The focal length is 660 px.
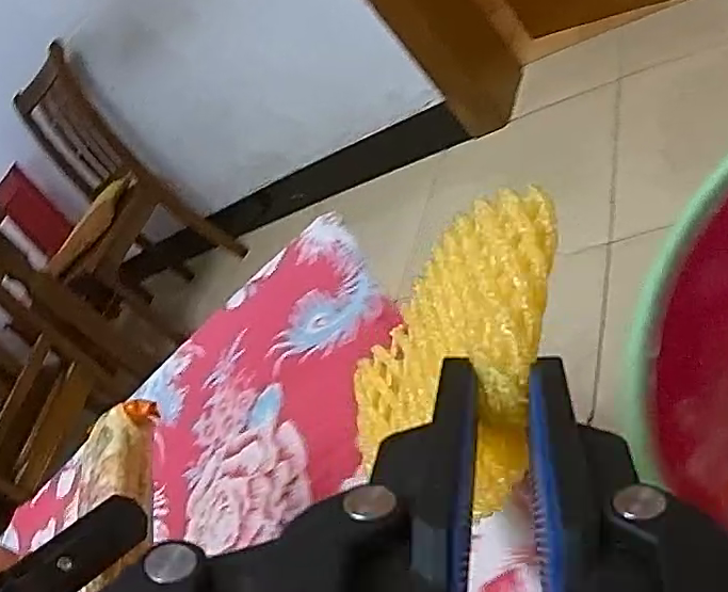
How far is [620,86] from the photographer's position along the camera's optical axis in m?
1.293

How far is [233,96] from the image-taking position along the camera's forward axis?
174.7 centimetres

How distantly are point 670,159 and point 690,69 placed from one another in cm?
26.2

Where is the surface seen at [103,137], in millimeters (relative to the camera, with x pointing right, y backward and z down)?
(-802, -1836, -447)

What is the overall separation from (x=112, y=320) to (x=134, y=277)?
65.6 centimetres

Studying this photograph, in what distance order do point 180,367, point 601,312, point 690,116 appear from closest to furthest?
point 180,367, point 601,312, point 690,116

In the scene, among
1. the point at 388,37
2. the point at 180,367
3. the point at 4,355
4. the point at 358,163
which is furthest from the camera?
the point at 358,163

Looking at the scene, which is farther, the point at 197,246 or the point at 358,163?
the point at 197,246

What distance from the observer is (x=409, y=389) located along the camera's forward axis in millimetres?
153

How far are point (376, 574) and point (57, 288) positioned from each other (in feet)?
5.274

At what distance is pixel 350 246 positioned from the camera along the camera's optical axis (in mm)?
461

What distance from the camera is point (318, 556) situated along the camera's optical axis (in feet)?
0.253

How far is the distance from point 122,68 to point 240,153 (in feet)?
1.475

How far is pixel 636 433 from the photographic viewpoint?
24.4 centimetres

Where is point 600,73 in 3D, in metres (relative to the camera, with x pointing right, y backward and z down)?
(0.538, -1.380, -0.512)

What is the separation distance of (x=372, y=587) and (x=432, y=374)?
7.4 cm

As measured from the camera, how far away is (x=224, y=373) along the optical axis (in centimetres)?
47.7

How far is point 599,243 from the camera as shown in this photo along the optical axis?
108.0 centimetres

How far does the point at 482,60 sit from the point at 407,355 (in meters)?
1.490

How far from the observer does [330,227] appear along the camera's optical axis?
50.1 cm

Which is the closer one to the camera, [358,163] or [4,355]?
[4,355]

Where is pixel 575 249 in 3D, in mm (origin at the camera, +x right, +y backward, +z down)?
(371, -1116, -80)

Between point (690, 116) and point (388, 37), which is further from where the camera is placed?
point (388, 37)
